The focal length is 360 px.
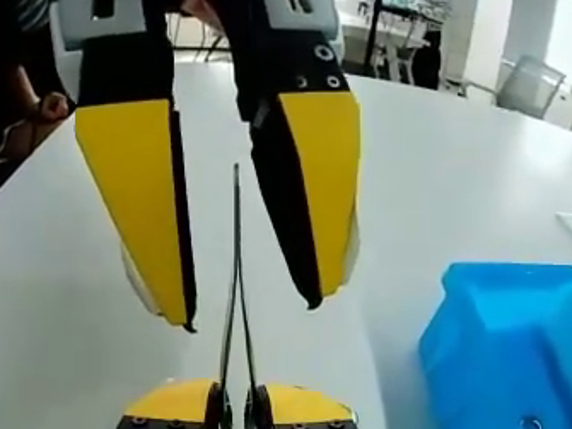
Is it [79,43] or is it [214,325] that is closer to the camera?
[79,43]

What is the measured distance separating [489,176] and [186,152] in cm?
33.9

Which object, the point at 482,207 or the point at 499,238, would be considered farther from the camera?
the point at 482,207

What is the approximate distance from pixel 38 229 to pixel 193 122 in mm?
222

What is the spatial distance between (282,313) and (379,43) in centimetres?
215.1

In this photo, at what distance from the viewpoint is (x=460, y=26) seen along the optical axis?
3575 millimetres

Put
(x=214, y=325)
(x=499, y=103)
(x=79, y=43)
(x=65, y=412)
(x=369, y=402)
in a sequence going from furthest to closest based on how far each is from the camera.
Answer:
1. (x=499, y=103)
2. (x=214, y=325)
3. (x=369, y=402)
4. (x=65, y=412)
5. (x=79, y=43)

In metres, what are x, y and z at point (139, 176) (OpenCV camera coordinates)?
(-0.028, -0.007, 0.066)

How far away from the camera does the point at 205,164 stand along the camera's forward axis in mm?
307

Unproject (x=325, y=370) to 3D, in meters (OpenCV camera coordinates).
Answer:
(0.020, 0.075, 0.163)

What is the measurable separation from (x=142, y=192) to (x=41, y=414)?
0.130m

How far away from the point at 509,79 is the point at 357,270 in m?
2.452

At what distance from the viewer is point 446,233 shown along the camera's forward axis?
0.273 meters

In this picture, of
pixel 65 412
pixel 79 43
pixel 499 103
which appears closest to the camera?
pixel 79 43

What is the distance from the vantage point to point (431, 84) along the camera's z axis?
224.4 centimetres

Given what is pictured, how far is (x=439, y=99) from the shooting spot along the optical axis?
2.085ft

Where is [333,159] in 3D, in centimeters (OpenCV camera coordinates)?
(1.1, -1.3, 8.2)

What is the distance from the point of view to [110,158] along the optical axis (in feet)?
0.215

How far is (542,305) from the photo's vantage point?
0.179 metres

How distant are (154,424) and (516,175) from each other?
1.588 ft

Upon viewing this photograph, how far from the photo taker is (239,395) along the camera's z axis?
0.478 ft

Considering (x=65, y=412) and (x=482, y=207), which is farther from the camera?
(x=482, y=207)

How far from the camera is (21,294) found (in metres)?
0.162
